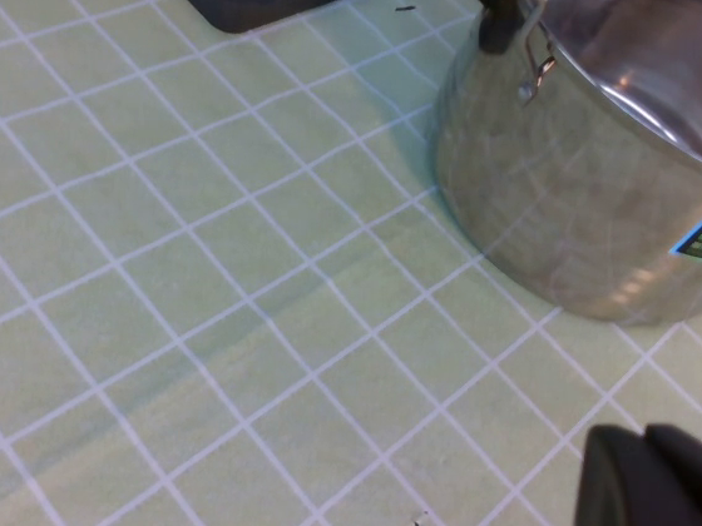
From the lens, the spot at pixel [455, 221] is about 43.6 centimeters away.
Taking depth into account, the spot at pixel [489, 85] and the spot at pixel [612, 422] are 18.1 centimeters apart.
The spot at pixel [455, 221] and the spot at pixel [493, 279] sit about 4.1 centimeters from each other.
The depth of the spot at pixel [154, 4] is 45.5 centimeters.
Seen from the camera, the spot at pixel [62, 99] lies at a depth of 39.6 centimeters.
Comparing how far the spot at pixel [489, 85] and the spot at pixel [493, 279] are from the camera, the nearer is the spot at pixel [489, 85].
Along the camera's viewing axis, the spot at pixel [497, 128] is 37.1 centimeters out.
